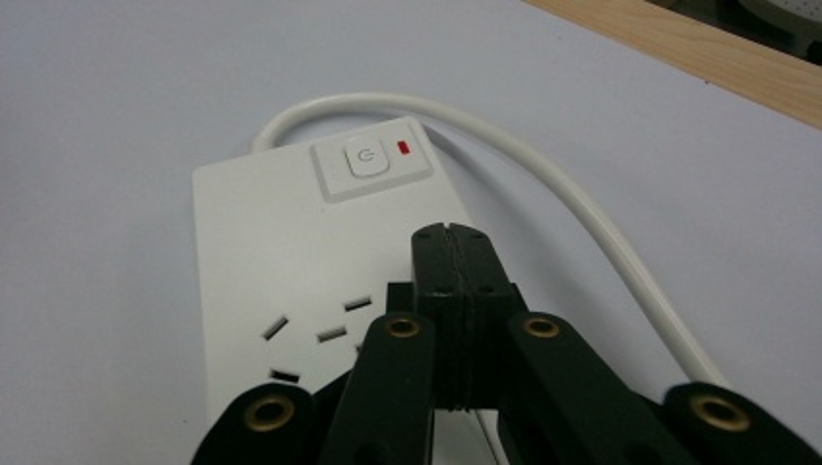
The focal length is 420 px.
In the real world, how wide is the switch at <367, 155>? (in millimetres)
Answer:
12 millimetres.
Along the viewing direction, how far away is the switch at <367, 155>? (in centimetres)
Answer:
14.6 centimetres.
